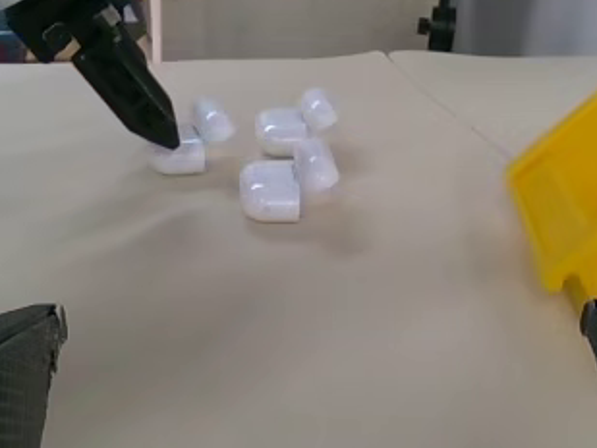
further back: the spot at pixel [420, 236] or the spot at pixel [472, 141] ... spot at pixel [472, 141]
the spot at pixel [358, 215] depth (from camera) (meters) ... 0.425
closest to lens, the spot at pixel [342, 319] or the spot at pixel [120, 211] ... spot at pixel [342, 319]
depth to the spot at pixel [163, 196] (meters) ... 0.428
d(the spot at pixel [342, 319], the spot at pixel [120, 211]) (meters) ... 0.148
